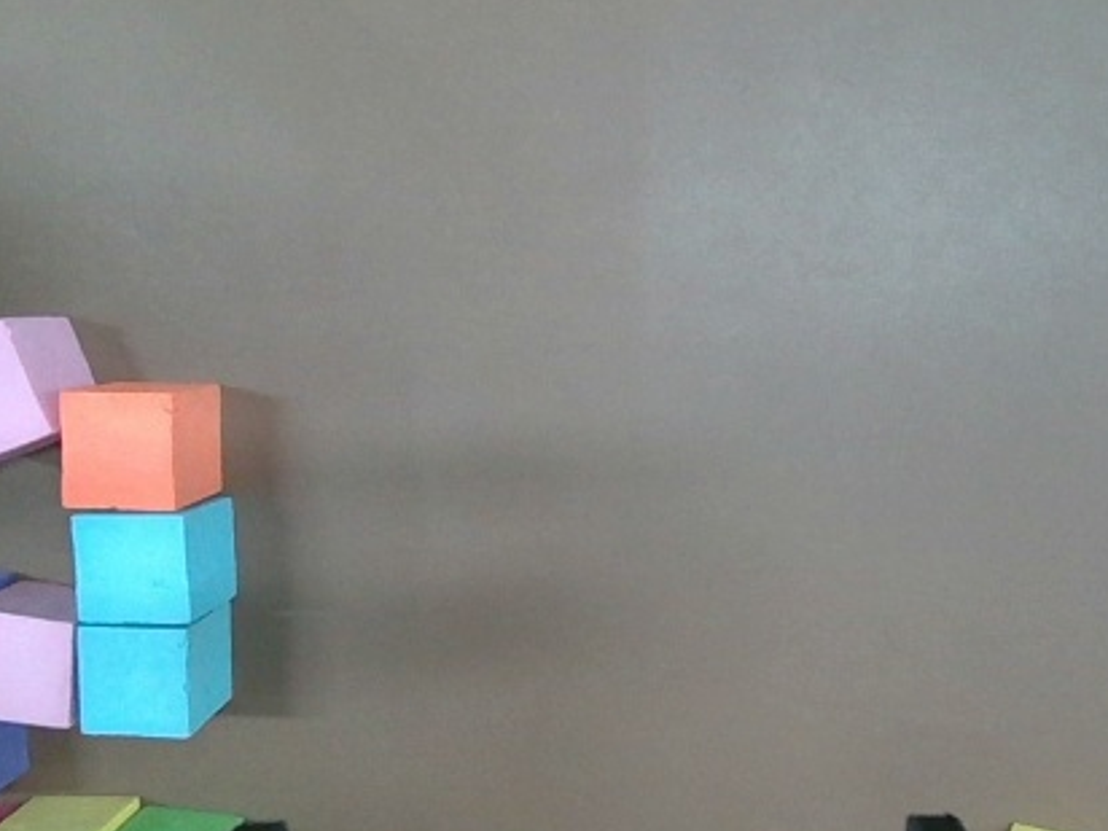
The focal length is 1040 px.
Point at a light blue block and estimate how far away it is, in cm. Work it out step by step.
Location: (154, 571)
Endpoints: (152, 514), (160, 624)
Apparent span = sqrt((160 - 152)^2 + (624 - 514)^2) = 110 px
Real span ≈ 5.9 cm
Depth = focal length * real span / apparent span = 1040 * 5.9 / 110 = 55.8 cm
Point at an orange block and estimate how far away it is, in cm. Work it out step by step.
Location: (141, 445)
Endpoints: (141, 383), (141, 509)
Apparent span = 509 - 383 = 126 px
Real span ≈ 6.6 cm
Depth = focal length * real span / apparent span = 1040 * 6.6 / 126 = 54.5 cm
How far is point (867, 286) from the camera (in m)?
0.58
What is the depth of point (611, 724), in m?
0.62
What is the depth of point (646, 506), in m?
0.60
